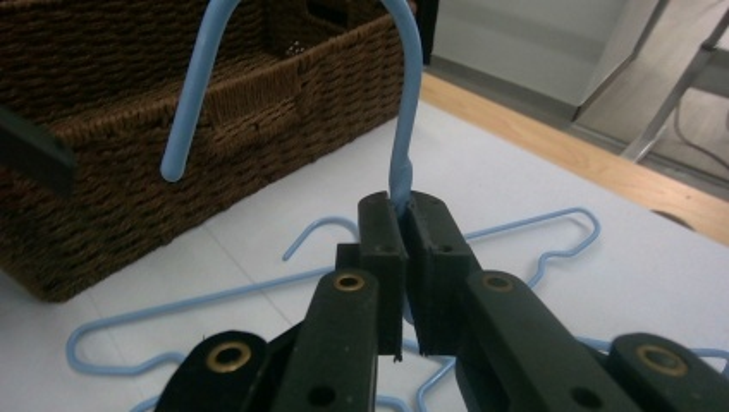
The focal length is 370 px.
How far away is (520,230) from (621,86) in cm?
202.1

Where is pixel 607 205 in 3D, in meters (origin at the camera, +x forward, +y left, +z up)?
(0.337, -0.222, 0.001)

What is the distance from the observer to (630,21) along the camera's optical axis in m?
1.520

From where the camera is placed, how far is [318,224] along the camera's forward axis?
31.6 centimetres

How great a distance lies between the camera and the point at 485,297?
0.225 ft

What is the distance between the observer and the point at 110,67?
427mm

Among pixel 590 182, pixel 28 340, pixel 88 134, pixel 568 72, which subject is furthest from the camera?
pixel 568 72

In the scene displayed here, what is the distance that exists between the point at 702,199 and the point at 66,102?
27.03 inches

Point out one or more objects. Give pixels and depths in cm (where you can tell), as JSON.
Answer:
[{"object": "blue hanger", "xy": [408, 103]}, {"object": "wicker basket", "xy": [257, 110], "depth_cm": 29.1}]

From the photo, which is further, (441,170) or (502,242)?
(441,170)

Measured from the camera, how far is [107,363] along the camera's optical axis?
0.232 m

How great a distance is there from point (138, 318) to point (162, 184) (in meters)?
0.095

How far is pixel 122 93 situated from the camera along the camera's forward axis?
0.450 metres

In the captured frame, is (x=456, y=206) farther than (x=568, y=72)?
No

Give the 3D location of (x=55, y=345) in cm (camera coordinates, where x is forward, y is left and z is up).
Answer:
(23.9, 19.8, -9.0)

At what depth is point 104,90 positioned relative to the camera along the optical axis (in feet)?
1.425

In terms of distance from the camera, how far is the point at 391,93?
0.402m

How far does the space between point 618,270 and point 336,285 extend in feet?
0.976
